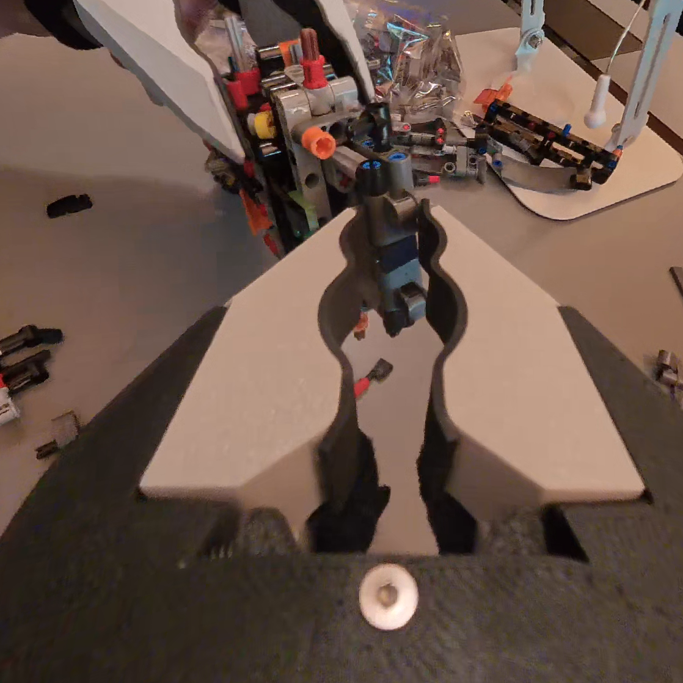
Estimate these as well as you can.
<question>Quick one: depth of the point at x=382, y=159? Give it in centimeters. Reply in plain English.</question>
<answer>The point at x=382, y=159 has a depth from the camera of 12.6 centimeters.</answer>
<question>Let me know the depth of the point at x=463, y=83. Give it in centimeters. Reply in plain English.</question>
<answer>Looking through the camera, the point at x=463, y=83 is about 35.9 centimeters away.</answer>
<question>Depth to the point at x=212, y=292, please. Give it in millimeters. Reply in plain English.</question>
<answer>From the viewpoint of this photo, the point at x=212, y=292 is 279 millimeters away.</answer>
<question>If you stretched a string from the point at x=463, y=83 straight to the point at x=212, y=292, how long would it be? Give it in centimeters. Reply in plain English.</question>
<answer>As the crow flies, the point at x=463, y=83 to the point at x=212, y=292 is 25.9 centimeters.</answer>
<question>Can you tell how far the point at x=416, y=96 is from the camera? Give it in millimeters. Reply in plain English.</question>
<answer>The estimated depth of the point at x=416, y=96 from the camera is 333 millimeters.</answer>
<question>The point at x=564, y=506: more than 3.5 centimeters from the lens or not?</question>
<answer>Yep.</answer>
